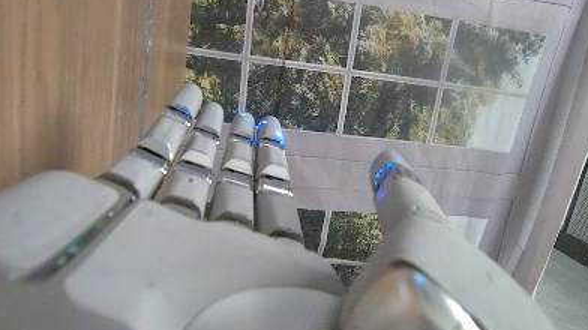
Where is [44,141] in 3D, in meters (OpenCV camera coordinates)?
(-0.132, -0.012, 0.175)

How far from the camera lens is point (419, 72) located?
0.654 metres

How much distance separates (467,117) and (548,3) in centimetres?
24.7

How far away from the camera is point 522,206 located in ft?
2.551

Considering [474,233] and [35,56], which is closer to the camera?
[35,56]

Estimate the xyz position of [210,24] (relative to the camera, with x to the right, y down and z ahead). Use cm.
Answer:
(-14.6, -22.7, 57.0)

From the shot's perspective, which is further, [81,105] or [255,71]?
[255,71]

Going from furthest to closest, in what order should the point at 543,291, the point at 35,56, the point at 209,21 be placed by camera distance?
the point at 543,291 > the point at 209,21 > the point at 35,56

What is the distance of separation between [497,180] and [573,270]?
0.861m

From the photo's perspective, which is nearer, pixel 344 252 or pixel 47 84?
pixel 47 84

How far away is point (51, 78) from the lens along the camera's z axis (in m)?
0.172

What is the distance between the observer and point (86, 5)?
7.71 inches

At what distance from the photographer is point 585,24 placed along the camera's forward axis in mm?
668

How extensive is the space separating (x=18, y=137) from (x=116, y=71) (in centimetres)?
12.0

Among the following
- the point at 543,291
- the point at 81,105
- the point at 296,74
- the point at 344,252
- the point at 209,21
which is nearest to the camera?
the point at 81,105

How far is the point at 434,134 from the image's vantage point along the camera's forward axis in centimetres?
69.8

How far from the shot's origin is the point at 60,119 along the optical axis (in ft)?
0.618

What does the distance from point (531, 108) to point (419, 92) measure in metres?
0.257

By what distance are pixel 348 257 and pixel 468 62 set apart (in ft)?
1.466

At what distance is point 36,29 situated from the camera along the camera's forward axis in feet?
0.504

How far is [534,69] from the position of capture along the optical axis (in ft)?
2.247

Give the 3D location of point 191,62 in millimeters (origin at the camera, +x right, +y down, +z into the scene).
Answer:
(-183, -170, 583)

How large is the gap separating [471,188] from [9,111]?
0.799 metres
